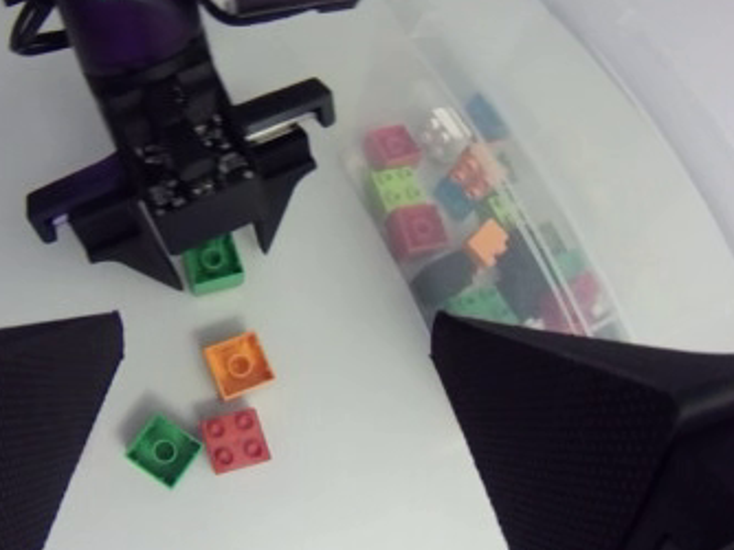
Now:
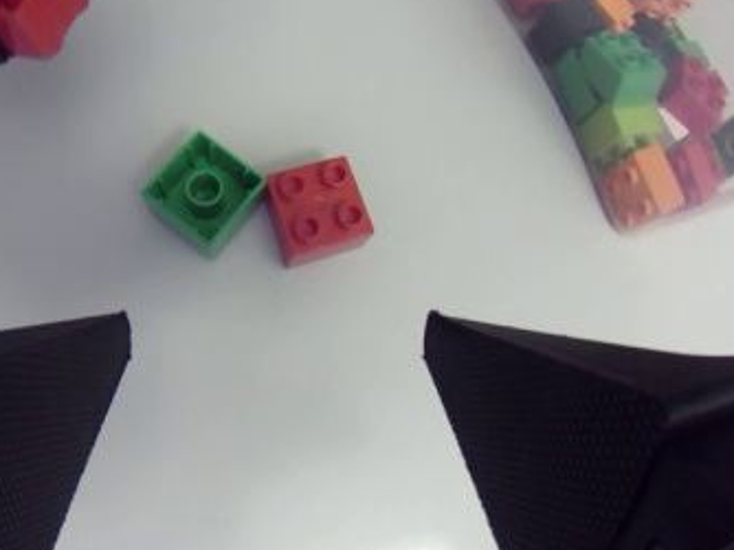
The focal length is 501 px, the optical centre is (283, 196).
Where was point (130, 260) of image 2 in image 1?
[121, 487]
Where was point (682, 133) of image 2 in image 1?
hidden
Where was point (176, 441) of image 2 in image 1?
out of view
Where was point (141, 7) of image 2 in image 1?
[105, 287]
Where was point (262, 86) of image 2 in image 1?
[200, 359]
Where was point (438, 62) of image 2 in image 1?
[334, 321]
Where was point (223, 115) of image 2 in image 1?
[173, 384]
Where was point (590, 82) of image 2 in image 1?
hidden
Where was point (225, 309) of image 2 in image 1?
[186, 516]
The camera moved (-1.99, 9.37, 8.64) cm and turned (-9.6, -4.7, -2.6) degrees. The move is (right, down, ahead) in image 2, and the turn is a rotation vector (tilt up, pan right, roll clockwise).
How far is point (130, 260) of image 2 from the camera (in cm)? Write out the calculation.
Match in image 1: (121, 487)
Lens distortion: too large to triangulate
Depth by eye ~ 18.2 cm
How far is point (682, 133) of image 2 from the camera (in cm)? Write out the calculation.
Match in image 1: hidden, so can't triangulate
Depth by eye ~ 15.0 cm
